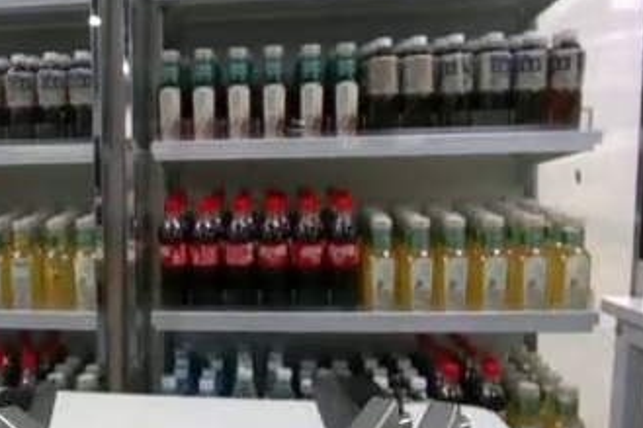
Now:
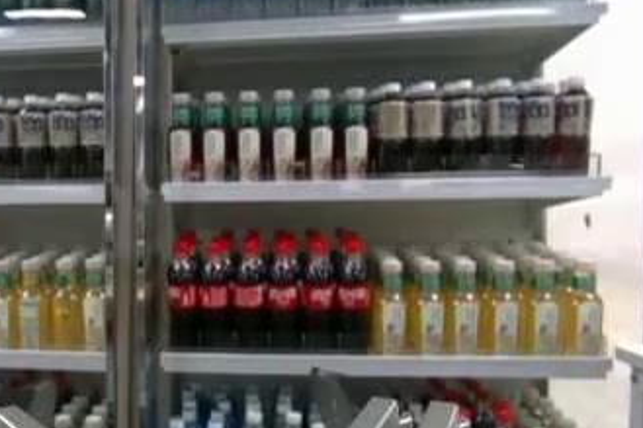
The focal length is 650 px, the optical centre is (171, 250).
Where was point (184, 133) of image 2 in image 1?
[173, 91]
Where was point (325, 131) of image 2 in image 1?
[315, 88]
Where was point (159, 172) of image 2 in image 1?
[148, 131]
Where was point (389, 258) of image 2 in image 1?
[379, 215]
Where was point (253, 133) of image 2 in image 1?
[242, 90]
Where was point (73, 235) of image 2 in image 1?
[63, 196]
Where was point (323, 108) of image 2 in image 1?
[313, 64]
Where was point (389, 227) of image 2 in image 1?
[380, 184]
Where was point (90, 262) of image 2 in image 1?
[81, 222]
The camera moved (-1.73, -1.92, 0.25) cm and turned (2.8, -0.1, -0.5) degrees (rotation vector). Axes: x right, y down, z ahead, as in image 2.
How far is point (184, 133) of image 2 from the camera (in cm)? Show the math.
Same point in image 1: (173, 91)
Lens distortion: small
Corrected for the turn = (173, 91) rotated by (-2.8, 0.1, 0.5) degrees = (175, 124)
Parallax in x = 175 - 184 = -9 px, too small to triangulate
Depth by eye ≈ 136.4 cm
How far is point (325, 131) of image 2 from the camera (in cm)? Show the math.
Same point in image 1: (315, 88)
Lens distortion: small
Corrected for the turn = (315, 88) rotated by (-2.8, 0.1, 0.5) degrees = (316, 123)
Parallax in x = 316 - 325 = -9 px, too small to triangulate
Depth by eye ≈ 132.2 cm
